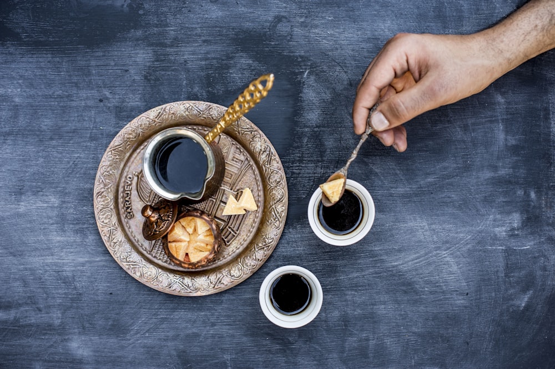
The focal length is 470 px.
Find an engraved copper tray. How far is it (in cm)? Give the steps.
Location: (235, 229)
Edge pixels: (94, 197), (287, 206)
Size in pixels = sqrt((287 - 94)^2 + (206 - 197)^2) = 193 px
True size: about 19.9 cm
Distance from the camera = focal length * true size / size in pixels = 470 * 19.9 / 193 = 48.5 cm
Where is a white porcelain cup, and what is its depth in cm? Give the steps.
Location: (357, 231)
Edge pixels: (312, 228), (373, 206)
Size in pixels = sqrt((373 - 312)^2 + (228 - 206)^2) = 65 px
True size: about 6.5 cm
Distance from the camera = focal length * true size / size in pixels = 470 * 6.5 / 65 = 47.0 cm
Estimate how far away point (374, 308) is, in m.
0.515
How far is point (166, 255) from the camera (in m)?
0.490
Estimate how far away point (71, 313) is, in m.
0.515
